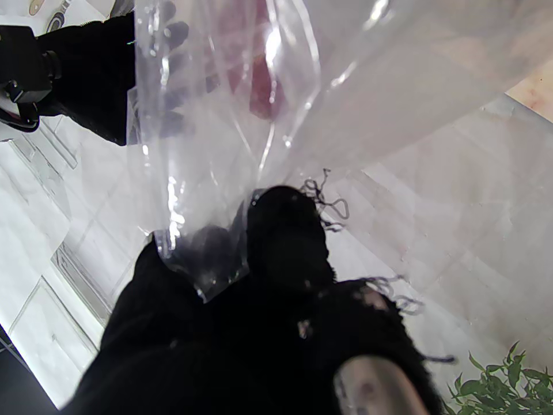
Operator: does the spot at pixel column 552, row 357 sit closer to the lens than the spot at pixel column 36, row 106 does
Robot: no
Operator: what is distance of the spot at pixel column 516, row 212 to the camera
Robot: 40.7 cm
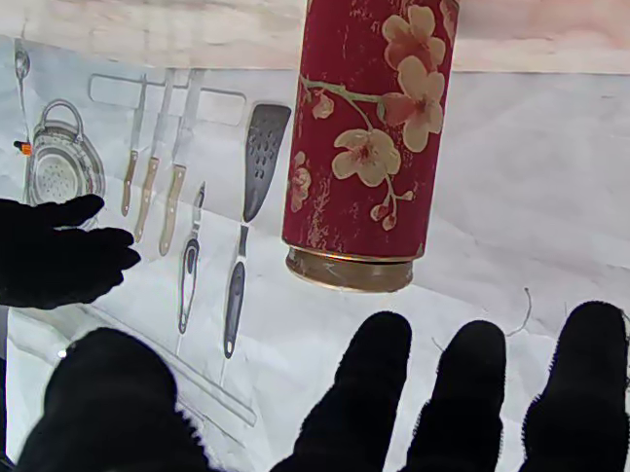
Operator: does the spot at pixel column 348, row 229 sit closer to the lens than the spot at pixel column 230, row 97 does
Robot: yes
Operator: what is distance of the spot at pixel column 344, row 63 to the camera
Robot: 31.6 cm
